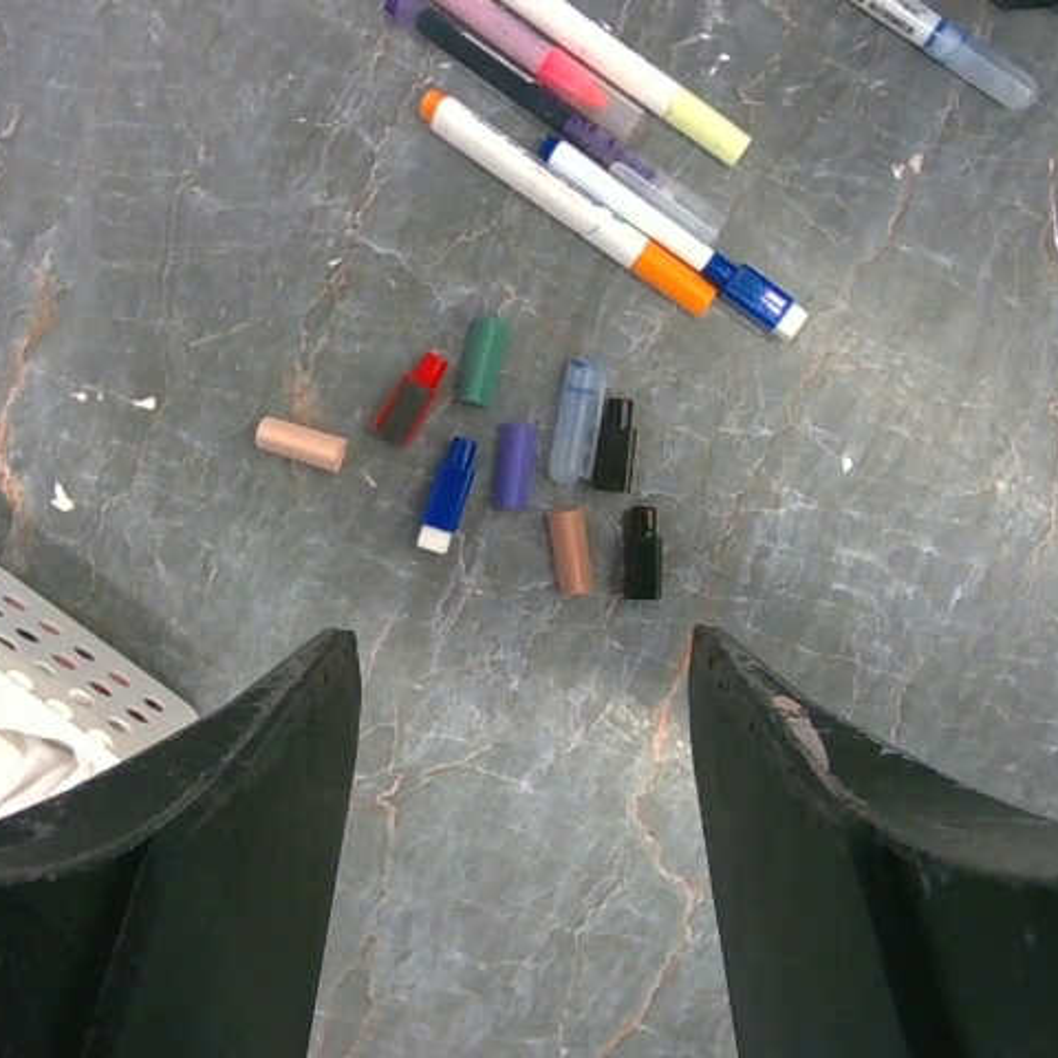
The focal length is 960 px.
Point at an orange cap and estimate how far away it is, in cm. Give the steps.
Position in the image: (657, 270)
Edge pixels: (640, 254), (709, 305)
Size in pixels = sqrt((709 - 640)**2 + (305 - 254)**2) = 86 px
Real size ~ 3.0 cm
Depth = focal length * real size / size in pixels = 960 * 3.0 / 86 = 33.5 cm
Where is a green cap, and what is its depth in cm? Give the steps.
Position in the image: (488, 336)
Edge pixels: (472, 405), (493, 319)
Size in pixels = sqrt((493 - 472)**2 + (405 - 319)**2) = 89 px
Real size ~ 3.1 cm
Depth = focal length * real size / size in pixels = 960 * 3.1 / 89 = 33.4 cm
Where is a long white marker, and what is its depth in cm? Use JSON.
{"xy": [611, 56], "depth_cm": 32.9}
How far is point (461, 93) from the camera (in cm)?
33.8
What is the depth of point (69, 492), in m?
0.348
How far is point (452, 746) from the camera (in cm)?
35.7
